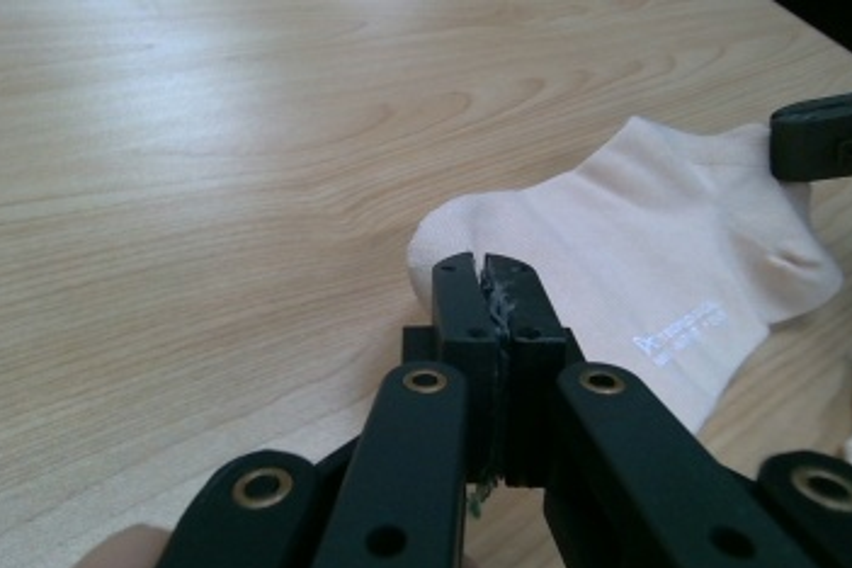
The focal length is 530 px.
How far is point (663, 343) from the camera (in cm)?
16.5
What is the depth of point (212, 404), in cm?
12.7
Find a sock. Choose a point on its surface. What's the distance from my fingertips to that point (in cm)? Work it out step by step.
Where the fingertips would meet: at (475, 321), depth: about 11.2 cm
Sock: at (663, 239), depth: about 18.9 cm
Forward = object depth - fingertip depth = 18.9 - 11.2 = 7.7 cm
Right of the fingertips: about 7.6 cm
Down from the fingertips: about -2.5 cm
Distance = sqrt(forward^2 + right^2 + down^2) = sqrt(7.7^2 + 7.6^2 + (-2.5)^2) = 11.1 cm
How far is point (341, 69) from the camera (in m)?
0.223
